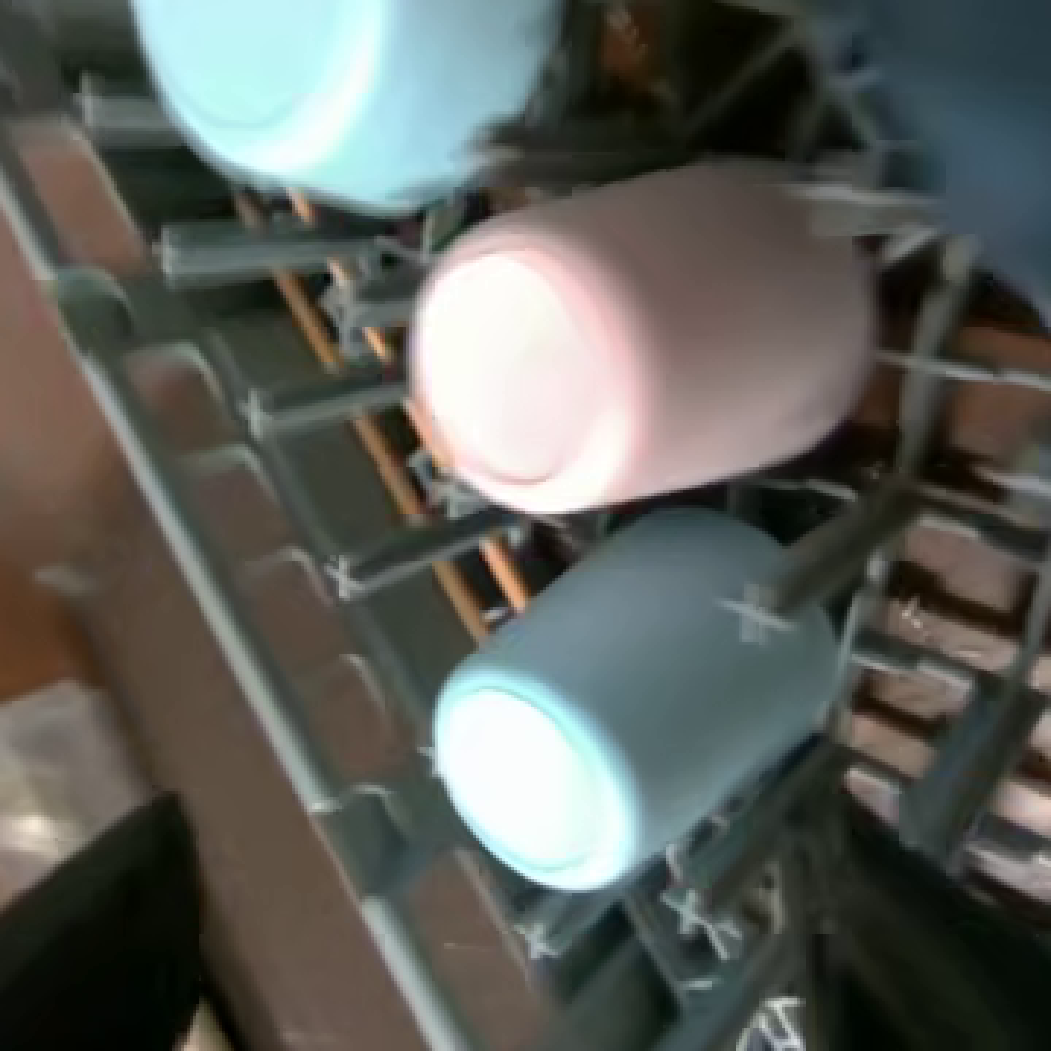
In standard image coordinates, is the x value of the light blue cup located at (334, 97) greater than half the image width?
No
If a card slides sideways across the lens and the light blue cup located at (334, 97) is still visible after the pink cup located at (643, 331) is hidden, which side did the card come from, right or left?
Right
